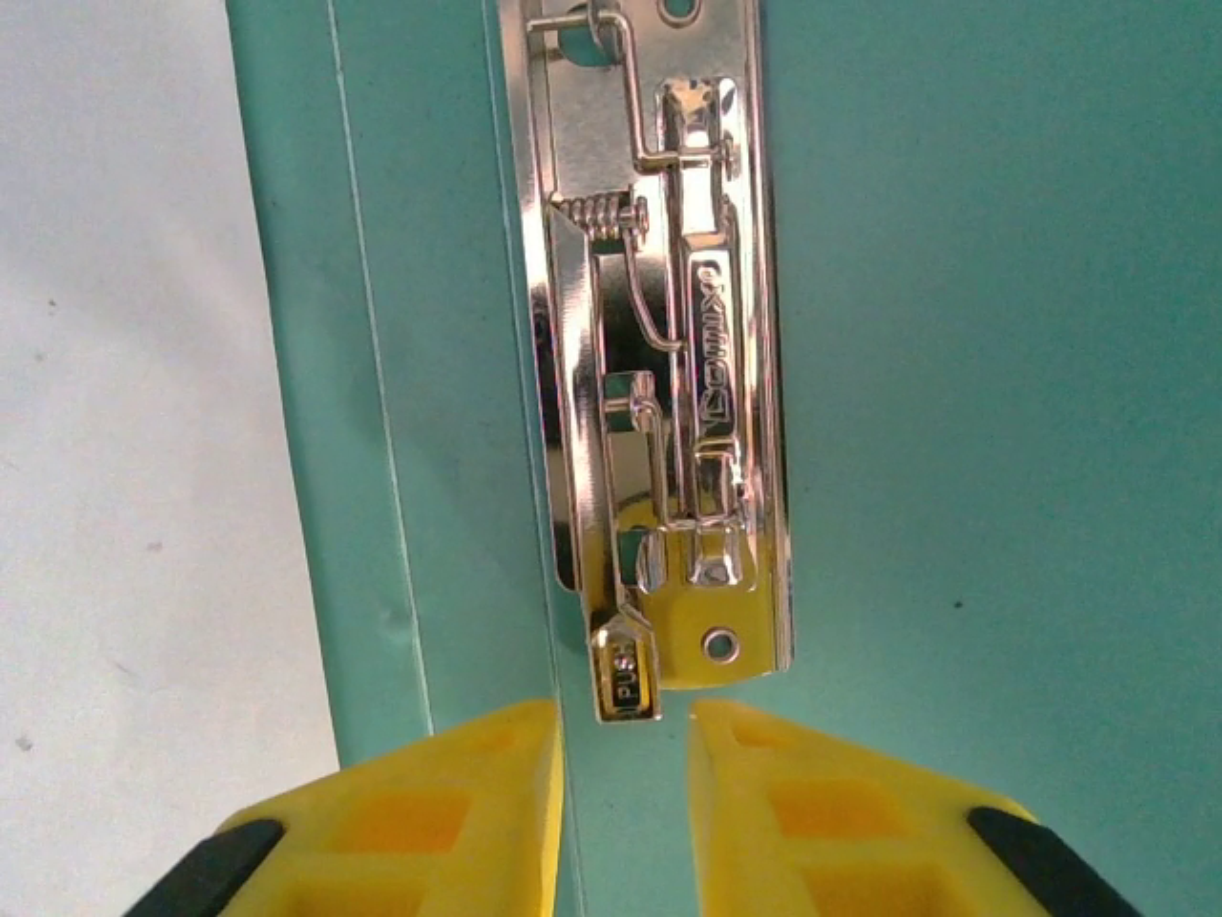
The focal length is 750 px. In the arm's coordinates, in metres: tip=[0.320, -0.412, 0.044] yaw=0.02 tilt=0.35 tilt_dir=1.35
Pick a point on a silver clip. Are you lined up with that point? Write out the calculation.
Silver clip: at (669, 383)
Going straight down, the gripper lands at: (614, 682)
Offset right in the picture ≈ 0.008 m
Offset up in the picture ≈ 0.044 m
Picture right, in the arm's axes = (cos(yaw), sin(yaw)) = (cos(0.02), sin(0.02)) = (1.000, 0.020)
Picture up, in the arm's axes = (-sin(yaw), cos(yaw)) = (-0.020, 1.000)
Move = offset right * picture right + offset up * picture up = 0.008 * (1.000, 0.020) + 0.044 * (-0.020, 1.000) = (0.007, 0.044) m
New position = tip + move = (0.320, -0.412) + (0.007, 0.044) = (0.327, -0.368) m
Distance to move = sqrt(0.007^2 + 0.044^2) = 0.045 m
Lined up (within 0.02 m)? 0.045 >= 0.02, so no
